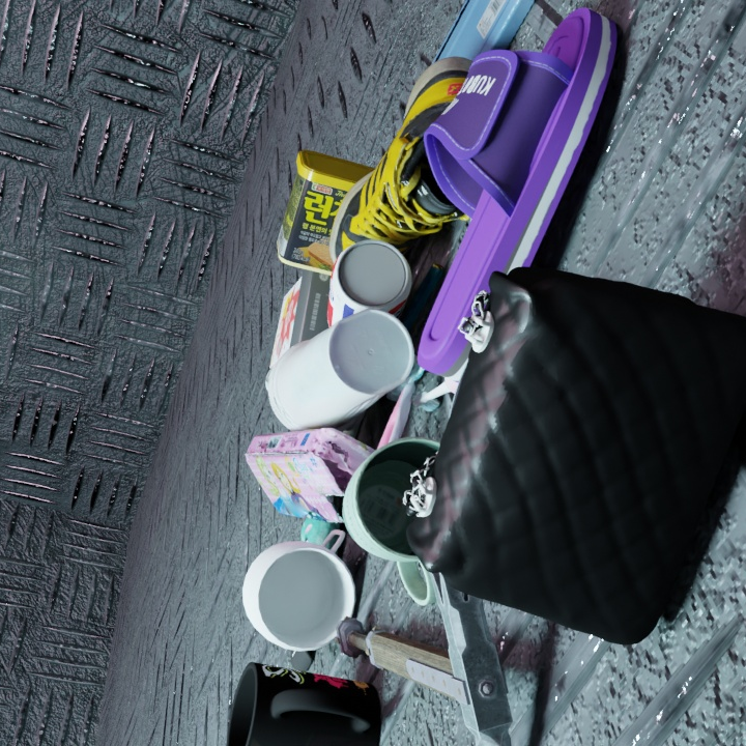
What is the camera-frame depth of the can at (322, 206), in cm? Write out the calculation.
Edges: (335, 156), (305, 270)
Physical span across the line of sight ≈ 11.8 cm
Apparent span = √((335 − 305)² + (270 − 156)²) = 118 px
Focal length ≈ 950 px
Depth = focal length × physical span / apparent span = 950 × 11.8 / 118 = 95.0 cm
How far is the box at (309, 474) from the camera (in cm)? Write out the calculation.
Edges: (247, 450), (374, 450)
Physical span across the line of sight ≈ 12.0 cm
Apparent span = 374 − 247 = 127 px
Depth = focal length × physical span / apparent span = 950 × 12.0 / 127 = 89.8 cm
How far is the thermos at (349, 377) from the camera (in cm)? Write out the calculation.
Edges: (271, 409), (409, 334)
Physical span across the line of sight ≈ 14.0 cm
Apparent span = √((409 − 271)² + (409 − 334)²) = 157 px
Depth = focal length × physical span / apparent span = 950 × 14.0 / 157 = 84.7 cm
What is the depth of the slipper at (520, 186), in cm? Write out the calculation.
Edges: (584, 7), (421, 367)
Physical span across the line of sight ≈ 26.6 cm
Apparent span = √((584 − 421)² + (367 − 7)²) = 395 px
Depth = focal length × physical span / apparent span = 950 × 26.6 / 395 = 64.0 cm
